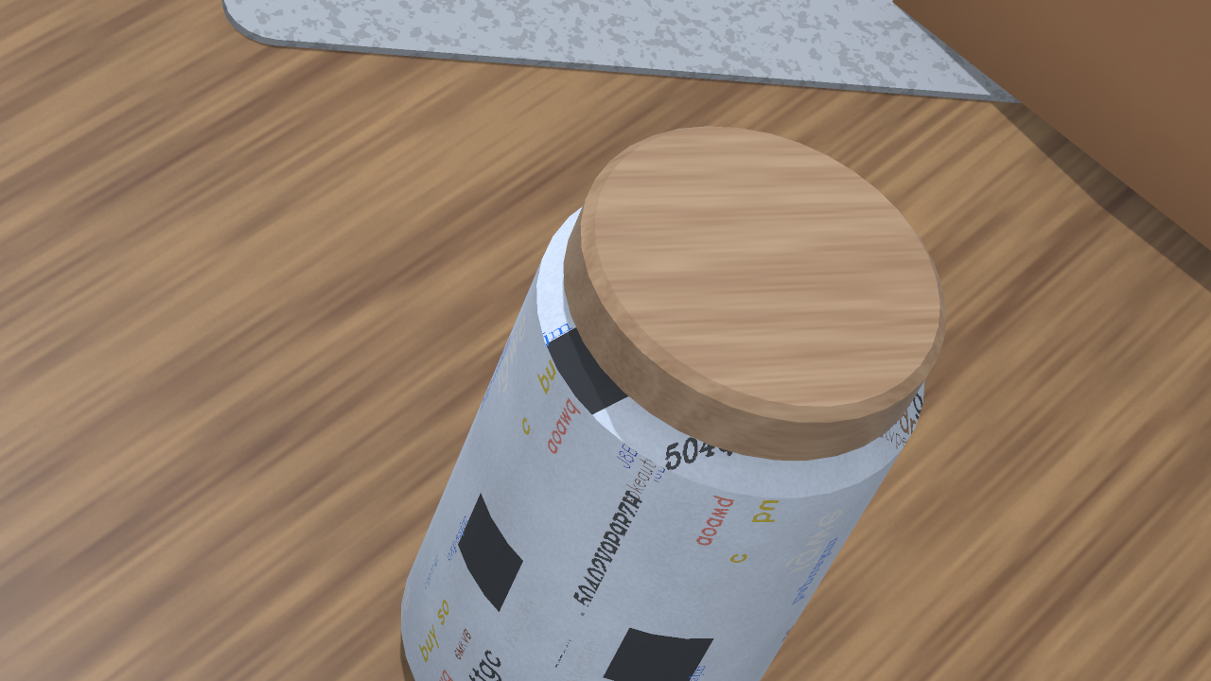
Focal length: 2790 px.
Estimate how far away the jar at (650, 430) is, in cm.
51.8
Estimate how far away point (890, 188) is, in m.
0.715
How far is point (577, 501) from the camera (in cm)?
50.3
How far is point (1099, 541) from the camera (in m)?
0.658
